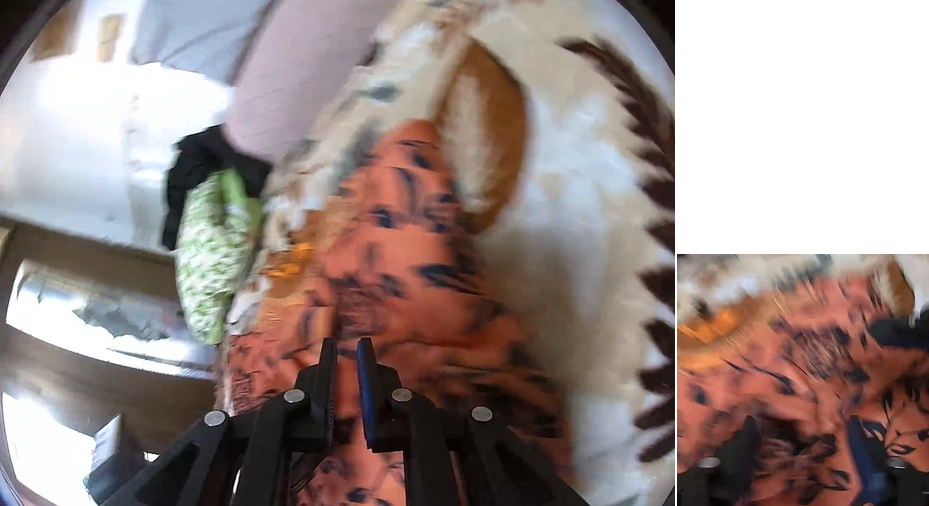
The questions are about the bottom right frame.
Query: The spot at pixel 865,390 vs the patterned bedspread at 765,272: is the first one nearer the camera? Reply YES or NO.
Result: YES
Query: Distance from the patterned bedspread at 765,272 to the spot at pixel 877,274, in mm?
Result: 187 millimetres
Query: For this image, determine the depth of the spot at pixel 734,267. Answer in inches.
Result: 14.3 inches
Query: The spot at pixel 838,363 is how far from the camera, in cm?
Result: 22.2 centimetres
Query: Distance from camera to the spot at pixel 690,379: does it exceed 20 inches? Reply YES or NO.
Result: NO
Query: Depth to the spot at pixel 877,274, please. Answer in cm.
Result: 30.8 centimetres
